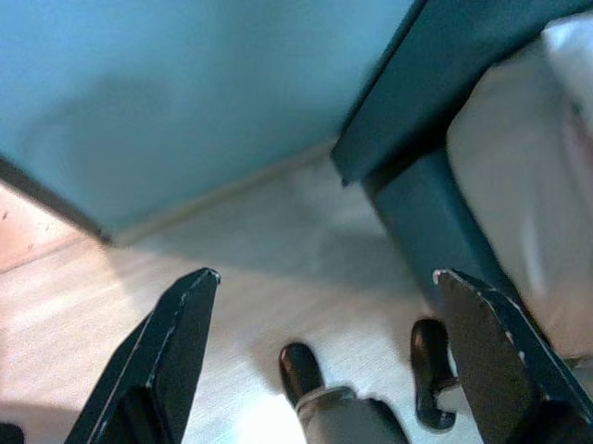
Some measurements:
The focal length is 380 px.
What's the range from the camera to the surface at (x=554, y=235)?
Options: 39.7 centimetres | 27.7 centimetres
39.7 centimetres

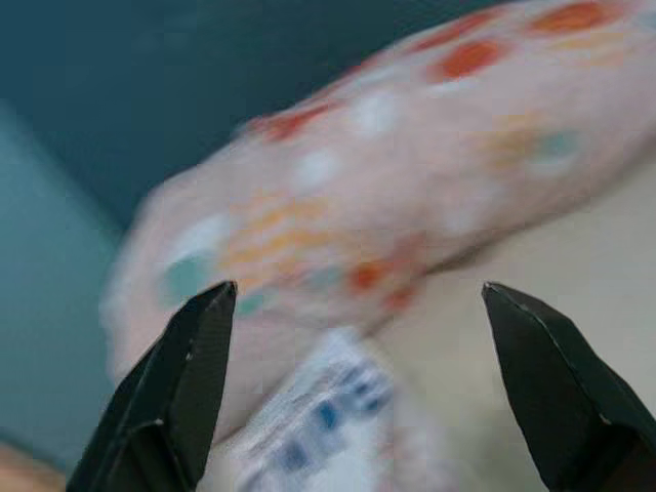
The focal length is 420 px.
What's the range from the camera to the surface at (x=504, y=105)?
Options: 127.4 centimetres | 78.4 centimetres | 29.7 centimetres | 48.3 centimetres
29.7 centimetres

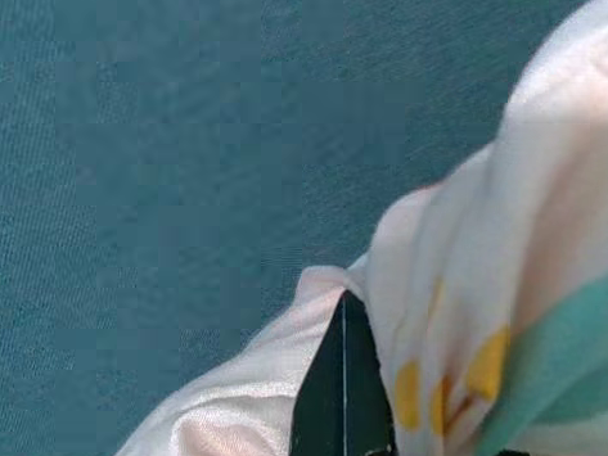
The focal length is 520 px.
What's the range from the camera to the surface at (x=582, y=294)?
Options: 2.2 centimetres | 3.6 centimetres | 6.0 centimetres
6.0 centimetres

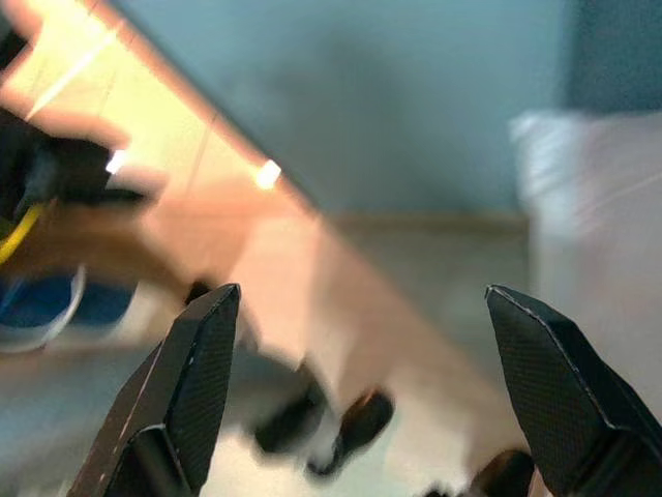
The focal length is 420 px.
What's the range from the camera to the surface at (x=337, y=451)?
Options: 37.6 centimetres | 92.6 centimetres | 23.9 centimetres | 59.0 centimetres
59.0 centimetres

